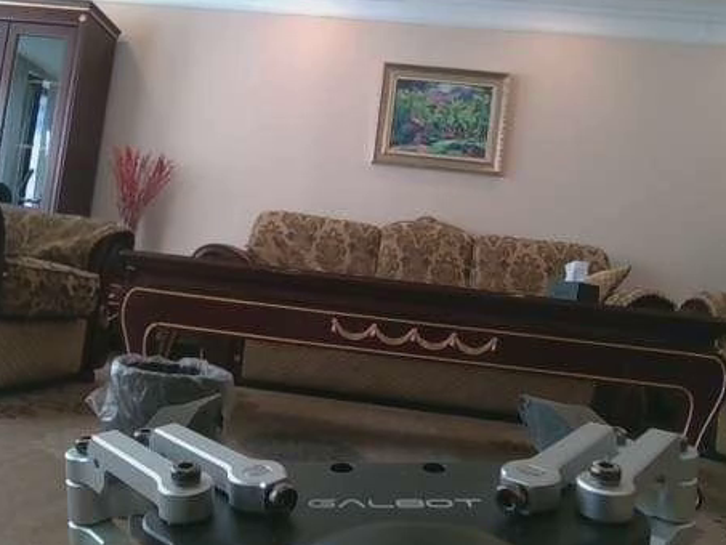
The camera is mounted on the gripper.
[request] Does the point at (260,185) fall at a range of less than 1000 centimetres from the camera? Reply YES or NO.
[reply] YES
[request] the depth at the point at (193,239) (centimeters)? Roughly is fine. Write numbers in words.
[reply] Three hundred eighty-nine centimetres
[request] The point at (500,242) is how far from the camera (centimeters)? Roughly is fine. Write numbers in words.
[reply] Three hundred fifty-six centimetres
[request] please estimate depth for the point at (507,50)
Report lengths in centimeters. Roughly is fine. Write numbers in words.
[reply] Three hundred ninety-two centimetres
